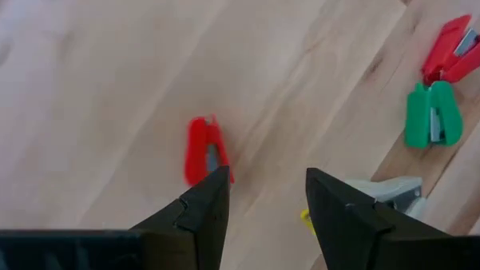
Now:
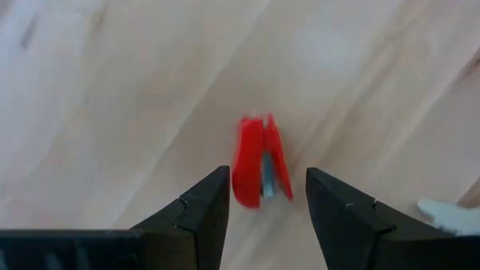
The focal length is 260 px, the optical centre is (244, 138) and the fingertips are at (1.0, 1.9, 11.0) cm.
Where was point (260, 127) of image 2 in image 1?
[204, 124]
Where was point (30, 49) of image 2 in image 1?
[4, 66]
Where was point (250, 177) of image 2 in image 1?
[198, 167]
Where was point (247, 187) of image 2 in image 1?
[196, 175]
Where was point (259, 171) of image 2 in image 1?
[205, 162]
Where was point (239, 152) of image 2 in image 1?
[188, 147]
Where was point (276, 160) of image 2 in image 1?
[219, 152]
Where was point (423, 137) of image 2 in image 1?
[339, 129]
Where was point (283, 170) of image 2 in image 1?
[225, 160]
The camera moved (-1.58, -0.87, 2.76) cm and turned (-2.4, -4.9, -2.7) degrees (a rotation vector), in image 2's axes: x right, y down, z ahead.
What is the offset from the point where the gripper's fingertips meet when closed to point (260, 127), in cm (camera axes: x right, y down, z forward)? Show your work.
Same point in image 1: (204, 124)
Lens distortion: small
Without the rotation = (204, 124) rotated by (2.4, 4.9, 2.7) degrees = (227, 112)
Disparity in x = 227 - 260 = -33 px
Pixels from centre = 227 - 244 = -17 px
Depth = (focal length × move right - pixels from centre × move ahead) / disparity = (260 × (-1.58) - (-17) × 2.76) / (-33) = (-410.8 - (-46.92)) / (-33) = -363.88 / (-33) = 11.0 cm
Right of the camera = (x - centre x) × depth / focal length = (260 - 244) × 11.0 / 260 = 0.7 cm
Down from the camera = (y - centre y) × depth / focal length = (127 - 138) × 11.0 / 260 = -0.5 cm
From the fingertips = (right, down, depth) - fingertips = (0.7, -0.5, 11.0) - (1.0, 1.9, 11.0) = (-0.3, -2.4, 0.0) cm
Between the fingers? no
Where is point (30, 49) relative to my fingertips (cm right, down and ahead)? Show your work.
Same point in image 1: (4, 66)
Lens distortion: small
Without the rotation = (4, 66) rotated by (2.4, 4.9, 2.7) degrees = (43, 49)
Disparity in x = 43 - 30 = 13 px
Pixels from centre = 43 - 244 = -201 px
Depth = (focal length × move right - pixels from centre × move ahead) / disparity = (260 × (-1.58) - (-201) × 2.76) / 13 = (-410.8 - (-554.76)) / 13 = 143.96 / 13 = 11.1 cm
Right of the camera ≈ -9.3 cm
Down from the camera ≈ -3.9 cm
From the fingertips = (right, down, depth) - fingertips = (-9.3, -3.9, 11.1) - (1.0, 1.9, 11.0) = (-10.3, -5.8, 0.1) cm
Between the fingers? no
